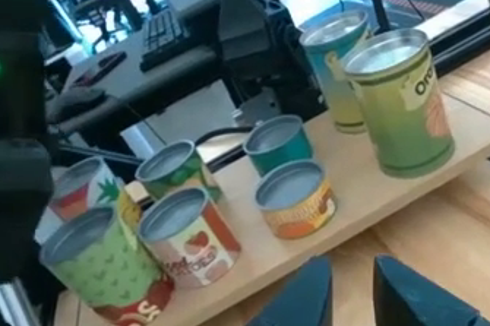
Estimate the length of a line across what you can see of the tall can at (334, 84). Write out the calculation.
True size ≈ 10.8 cm
Endpoints: (334, 15), (334, 123)
Apparent size = 123 − 15 = 108 px
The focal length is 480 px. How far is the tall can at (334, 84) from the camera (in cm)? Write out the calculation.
Depth = focal length × true size ÷ apparent size = 480 × 10.8 ÷ 108 = 48.0 cm
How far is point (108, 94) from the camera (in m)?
0.924
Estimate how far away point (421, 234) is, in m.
0.401
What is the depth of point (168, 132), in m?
0.866
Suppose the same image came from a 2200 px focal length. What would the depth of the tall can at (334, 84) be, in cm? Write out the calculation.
Depth = focal length × true size ÷ apparent size = 2200 × 10.8 ÷ 108 = 220.0 cm
